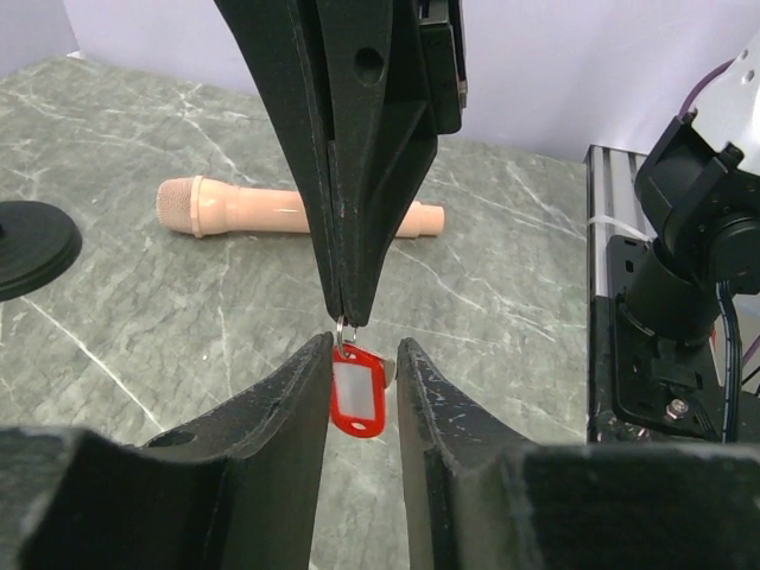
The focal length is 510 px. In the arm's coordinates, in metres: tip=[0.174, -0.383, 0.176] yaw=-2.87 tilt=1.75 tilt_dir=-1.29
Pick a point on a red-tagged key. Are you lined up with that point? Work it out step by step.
Red-tagged key: pixel (358, 368)
Going straight down, the gripper lands at: (348, 569)
Error right in the picture ≈ -0.001 m
Error up in the picture ≈ 0.016 m
Picture right, in the arm's axes = (cos(yaw), sin(yaw)) = (cos(-2.87), sin(-2.87)) = (-0.963, -0.268)
Picture up, in the arm's axes = (-sin(yaw), cos(yaw)) = (0.268, -0.963)
Move = error right × picture right + error up × picture up = -0.001 × (-0.963, -0.268) + 0.016 × (0.268, -0.963) = (0.005, -0.015) m
Target = tip + move = (0.174, -0.383) + (0.005, -0.015) = (0.179, -0.398) m
Distance to move = √(0.005² + (-0.015)²) = 0.016 m
Lined up (within 0.02 m)? 0.016 < 0.02, so yes
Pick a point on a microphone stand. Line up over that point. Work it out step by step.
Microphone stand: pixel (1, 248)
Going straight down, the gripper lands at: (348, 569)
Error right in the picture ≈ -0.268 m
Error up in the picture ≈ 0.199 m
Picture right, in the arm's axes = (cos(yaw), sin(yaw)) = (cos(-2.87), sin(-2.87)) = (-0.963, -0.268)
Picture up, in the arm's axes = (-sin(yaw), cos(yaw)) = (0.268, -0.963)
Move = error right × picture right + error up × picture up = -0.268 × (-0.963, -0.268) + 0.199 × (0.268, -0.963) = (0.311, -0.120) m
Target = tip + move = (0.174, -0.383) + (0.311, -0.120) = (0.485, -0.503) m
Distance to move = √(0.311² + (-0.120)²) = 0.333 m
Lined up before the move (within 0.02 m)? 0.333 ≥ 0.02, so no
